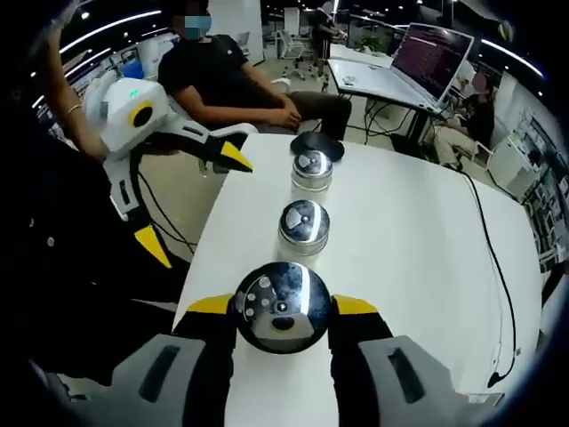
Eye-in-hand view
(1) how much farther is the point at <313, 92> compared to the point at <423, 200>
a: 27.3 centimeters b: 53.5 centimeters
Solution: b
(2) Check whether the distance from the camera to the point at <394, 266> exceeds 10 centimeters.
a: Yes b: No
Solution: a
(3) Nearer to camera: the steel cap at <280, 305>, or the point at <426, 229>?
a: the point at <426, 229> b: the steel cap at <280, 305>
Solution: b
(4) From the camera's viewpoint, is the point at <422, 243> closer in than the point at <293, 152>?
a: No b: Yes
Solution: b
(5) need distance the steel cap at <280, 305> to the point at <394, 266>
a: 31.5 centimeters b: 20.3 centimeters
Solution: b
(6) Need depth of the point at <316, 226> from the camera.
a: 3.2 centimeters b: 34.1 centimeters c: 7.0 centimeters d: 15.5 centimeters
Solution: d
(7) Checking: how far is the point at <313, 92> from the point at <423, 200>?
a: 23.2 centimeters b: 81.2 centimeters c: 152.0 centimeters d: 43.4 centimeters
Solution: b
